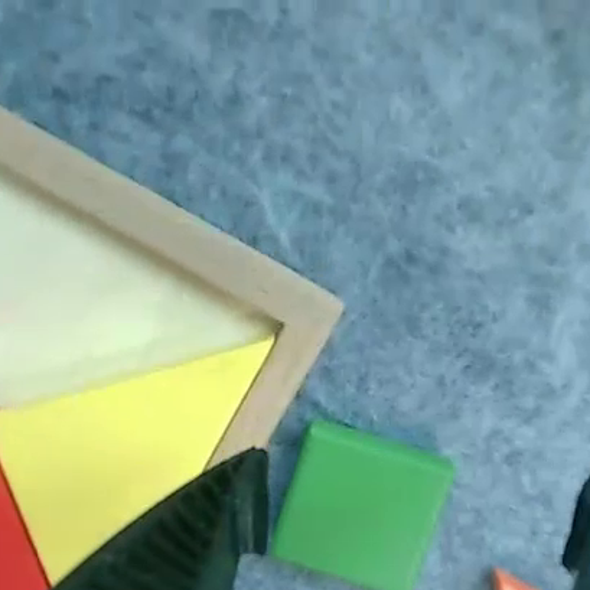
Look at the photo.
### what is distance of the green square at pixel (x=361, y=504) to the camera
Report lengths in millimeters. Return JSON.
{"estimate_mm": 152}

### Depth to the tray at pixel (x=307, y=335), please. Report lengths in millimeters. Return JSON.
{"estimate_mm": 145}

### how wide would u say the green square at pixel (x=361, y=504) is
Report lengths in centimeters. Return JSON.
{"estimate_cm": 3.6}

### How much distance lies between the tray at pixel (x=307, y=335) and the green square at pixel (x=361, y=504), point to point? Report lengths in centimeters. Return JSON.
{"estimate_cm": 4.2}

